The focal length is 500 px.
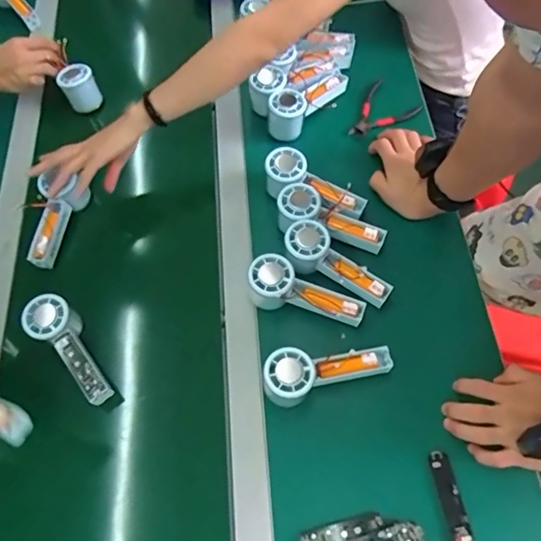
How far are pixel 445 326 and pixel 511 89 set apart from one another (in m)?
0.307

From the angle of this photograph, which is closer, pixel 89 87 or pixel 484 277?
pixel 484 277

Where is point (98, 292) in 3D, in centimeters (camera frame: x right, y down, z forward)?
(-26.5, 3.3, 77.7)

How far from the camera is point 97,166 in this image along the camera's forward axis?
2.275 ft

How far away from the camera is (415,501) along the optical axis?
54.8 centimetres

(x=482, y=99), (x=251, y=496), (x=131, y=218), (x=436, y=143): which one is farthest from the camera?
(x=131, y=218)

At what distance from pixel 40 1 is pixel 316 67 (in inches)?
23.77

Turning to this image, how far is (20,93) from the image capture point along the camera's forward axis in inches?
33.53

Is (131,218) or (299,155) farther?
(131,218)

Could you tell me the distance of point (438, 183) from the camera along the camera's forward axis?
630 mm

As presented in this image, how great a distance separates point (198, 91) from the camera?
0.678 m

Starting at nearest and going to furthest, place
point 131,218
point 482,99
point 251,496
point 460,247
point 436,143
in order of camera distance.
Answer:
point 482,99, point 251,496, point 436,143, point 460,247, point 131,218

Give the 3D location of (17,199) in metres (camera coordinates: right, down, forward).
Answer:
(-0.407, -0.113, 0.807)

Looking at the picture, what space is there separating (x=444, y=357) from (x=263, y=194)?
13.51 inches

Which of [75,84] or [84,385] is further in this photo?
[75,84]

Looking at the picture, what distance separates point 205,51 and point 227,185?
190 mm

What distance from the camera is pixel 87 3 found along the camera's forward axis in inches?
47.10

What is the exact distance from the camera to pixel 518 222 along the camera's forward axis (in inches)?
25.17

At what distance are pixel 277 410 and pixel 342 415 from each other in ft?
0.257

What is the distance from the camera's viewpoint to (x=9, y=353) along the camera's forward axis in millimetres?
681

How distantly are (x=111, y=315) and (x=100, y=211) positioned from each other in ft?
0.548

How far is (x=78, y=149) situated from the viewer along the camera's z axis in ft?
2.292

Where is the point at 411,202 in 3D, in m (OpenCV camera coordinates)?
(0.195, -0.094, 0.697)
